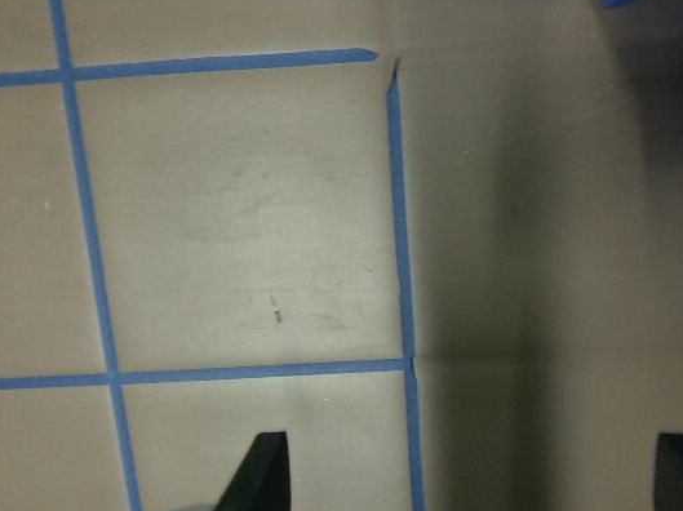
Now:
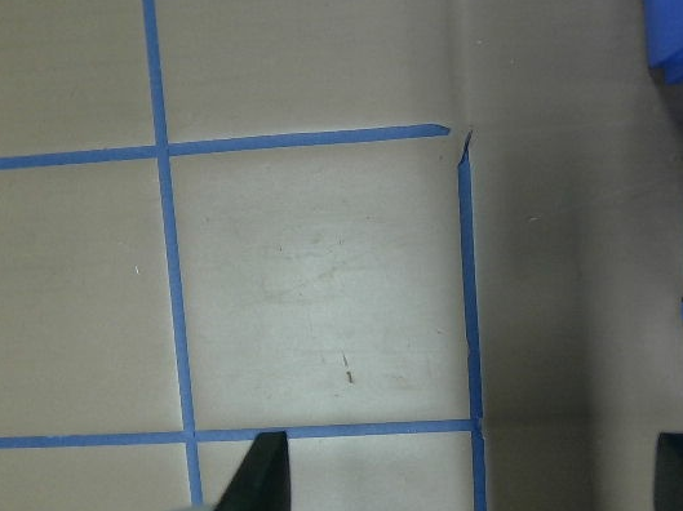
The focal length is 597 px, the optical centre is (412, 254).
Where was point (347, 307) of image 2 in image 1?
[273, 245]
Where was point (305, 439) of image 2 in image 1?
[234, 380]
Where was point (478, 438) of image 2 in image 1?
[411, 376]
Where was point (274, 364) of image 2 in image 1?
[198, 304]
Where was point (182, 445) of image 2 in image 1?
[106, 388]
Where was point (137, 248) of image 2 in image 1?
[45, 182]
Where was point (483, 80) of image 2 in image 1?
[413, 0]
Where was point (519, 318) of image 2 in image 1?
[452, 255]
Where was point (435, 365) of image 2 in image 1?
[366, 304]
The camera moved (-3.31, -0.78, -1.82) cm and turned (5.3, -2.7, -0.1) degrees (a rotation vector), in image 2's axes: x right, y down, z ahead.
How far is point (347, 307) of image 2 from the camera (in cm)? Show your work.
Match in image 1: (273, 245)
Lens distortion: small
With the camera's turn undone = (273, 245) rotated by (-5.3, 2.7, 0.1) degrees = (302, 300)
Shift in x = 302 - 347 = -45 px
Pixels from centre = 302 - 412 = -110 px
Depth = (focal length * move right - pixels from centre * move ahead) / shift = (597 * (-3.31) - (-110) * (-1.82)) / (-45) = (-1976.07 - 200.2) / (-45) = -2176.27 / (-45) = 48.4 cm
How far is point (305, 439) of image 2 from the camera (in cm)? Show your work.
Match in image 1: (234, 380)
Lens distortion: small
With the camera's turn undone = (234, 380) rotated by (-5.3, 2.7, 0.1) degrees = (260, 437)
Shift in x = 260 - 305 = -45 px
Pixels from centre = 260 - 412 = -152 px
Depth = (focal length * move right - pixels from centre * move ahead) / shift = (597 * (-3.31) - (-152) * (-1.82)) / (-45) = (-1976.07 - 276.64) / (-45) = -2252.71 / (-45) = 50.1 cm
